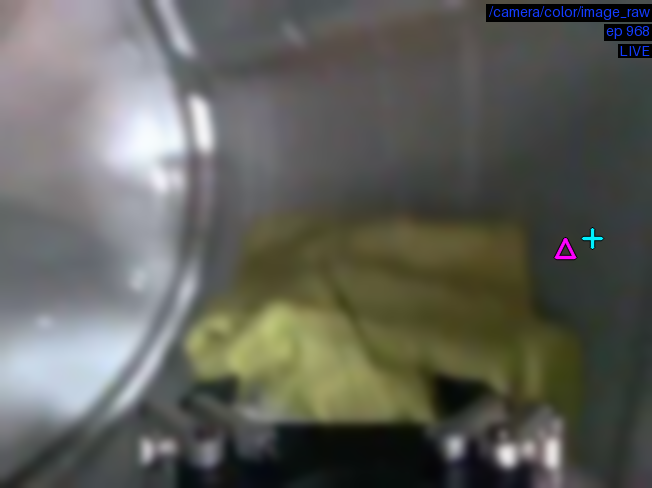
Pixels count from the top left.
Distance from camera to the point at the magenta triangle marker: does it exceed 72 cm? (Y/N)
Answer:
N
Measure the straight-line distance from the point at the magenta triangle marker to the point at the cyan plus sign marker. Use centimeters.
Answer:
approx. 1.9 cm
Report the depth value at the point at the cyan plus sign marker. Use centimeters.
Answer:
approx. 31.0 cm
